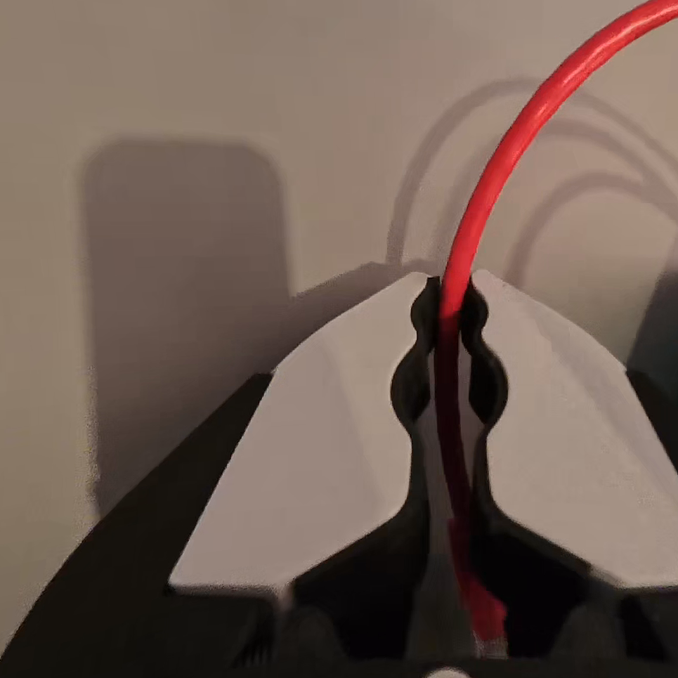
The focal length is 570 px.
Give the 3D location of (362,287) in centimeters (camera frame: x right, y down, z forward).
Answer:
(0.8, -1.5, 16.5)

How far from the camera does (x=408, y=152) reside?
0.168m

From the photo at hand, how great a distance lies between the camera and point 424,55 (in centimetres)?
17.0

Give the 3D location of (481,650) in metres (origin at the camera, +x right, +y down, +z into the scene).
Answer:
(0.043, 0.091, 0.164)

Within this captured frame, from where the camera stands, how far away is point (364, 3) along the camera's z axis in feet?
0.550

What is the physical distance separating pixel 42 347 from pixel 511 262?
0.127 m

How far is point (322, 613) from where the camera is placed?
2.74 inches

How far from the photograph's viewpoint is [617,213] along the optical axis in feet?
0.581

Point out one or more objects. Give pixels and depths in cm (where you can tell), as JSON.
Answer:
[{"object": "red ethernet cord", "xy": [505, 159]}, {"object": "desk", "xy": [74, 2], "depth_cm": 15.7}]

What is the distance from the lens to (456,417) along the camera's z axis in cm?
13.0

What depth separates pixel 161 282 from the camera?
158 mm

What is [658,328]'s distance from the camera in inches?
6.98
